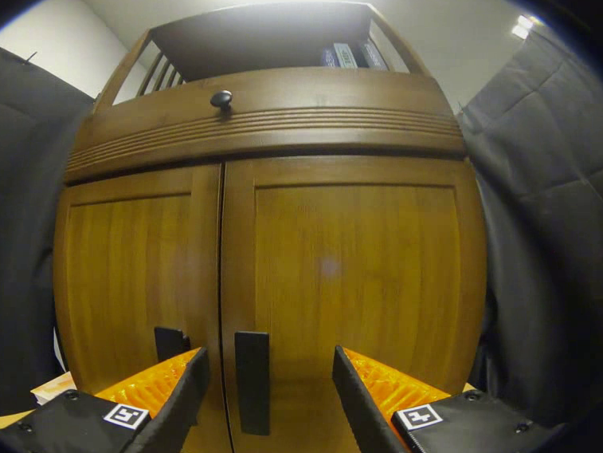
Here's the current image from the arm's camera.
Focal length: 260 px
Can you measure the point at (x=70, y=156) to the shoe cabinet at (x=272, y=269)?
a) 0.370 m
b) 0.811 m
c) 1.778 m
a
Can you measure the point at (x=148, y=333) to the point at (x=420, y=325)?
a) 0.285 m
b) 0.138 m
a
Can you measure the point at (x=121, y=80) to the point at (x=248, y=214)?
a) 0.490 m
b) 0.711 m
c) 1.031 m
a
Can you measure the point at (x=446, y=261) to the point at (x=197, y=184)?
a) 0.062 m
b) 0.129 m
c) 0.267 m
c
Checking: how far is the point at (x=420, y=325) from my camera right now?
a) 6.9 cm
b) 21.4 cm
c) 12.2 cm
b
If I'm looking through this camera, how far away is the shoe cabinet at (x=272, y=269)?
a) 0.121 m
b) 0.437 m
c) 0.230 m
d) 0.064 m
c
